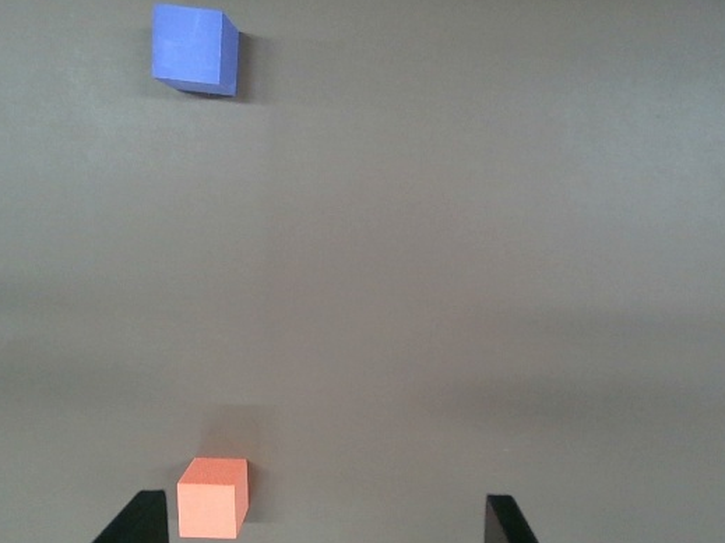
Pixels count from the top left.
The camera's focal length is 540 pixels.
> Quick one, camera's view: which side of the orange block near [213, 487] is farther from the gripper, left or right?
left
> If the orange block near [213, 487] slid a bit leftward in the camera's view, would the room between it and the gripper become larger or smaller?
larger
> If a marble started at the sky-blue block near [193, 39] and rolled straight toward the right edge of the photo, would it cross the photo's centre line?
yes
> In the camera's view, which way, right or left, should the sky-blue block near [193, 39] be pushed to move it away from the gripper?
left
